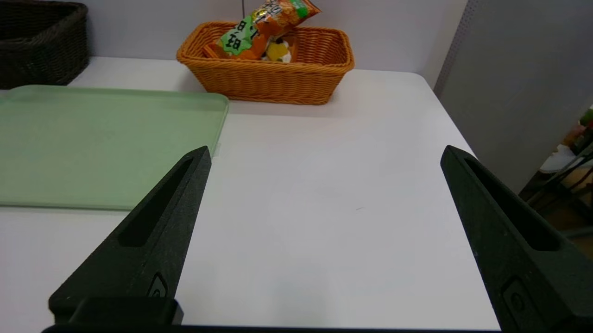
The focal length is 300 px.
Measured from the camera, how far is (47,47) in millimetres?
486

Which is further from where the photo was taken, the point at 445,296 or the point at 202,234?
the point at 202,234

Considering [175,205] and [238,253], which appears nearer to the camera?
[175,205]

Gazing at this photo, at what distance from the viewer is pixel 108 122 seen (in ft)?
1.55

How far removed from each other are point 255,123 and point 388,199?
0.25m

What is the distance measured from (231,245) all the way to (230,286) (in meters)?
0.05

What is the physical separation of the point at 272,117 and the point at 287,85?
59mm

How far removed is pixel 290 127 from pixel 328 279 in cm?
26.7

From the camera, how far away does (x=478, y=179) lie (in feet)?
0.31

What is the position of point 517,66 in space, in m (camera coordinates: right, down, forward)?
(0.496, -0.232, 0.675)

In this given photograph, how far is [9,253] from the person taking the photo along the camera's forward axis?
1.000ft

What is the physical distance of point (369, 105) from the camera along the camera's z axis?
0.56m

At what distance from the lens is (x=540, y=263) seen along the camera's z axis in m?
0.07

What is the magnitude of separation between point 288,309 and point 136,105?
429 mm

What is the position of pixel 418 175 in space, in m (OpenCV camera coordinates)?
(0.168, 0.010, 0.425)

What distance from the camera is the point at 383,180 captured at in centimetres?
41.3

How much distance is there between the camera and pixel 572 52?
0.64 metres

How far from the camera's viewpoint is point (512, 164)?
2.771ft

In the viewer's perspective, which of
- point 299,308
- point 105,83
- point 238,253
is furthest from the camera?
point 105,83

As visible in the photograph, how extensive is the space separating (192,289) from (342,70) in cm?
36.8

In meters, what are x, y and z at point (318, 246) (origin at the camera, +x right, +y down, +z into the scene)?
(0.022, 0.086, 0.331)

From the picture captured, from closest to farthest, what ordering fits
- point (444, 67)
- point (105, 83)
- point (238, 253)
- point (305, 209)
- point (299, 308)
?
point (299, 308) → point (238, 253) → point (305, 209) → point (105, 83) → point (444, 67)

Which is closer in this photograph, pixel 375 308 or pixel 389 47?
pixel 375 308
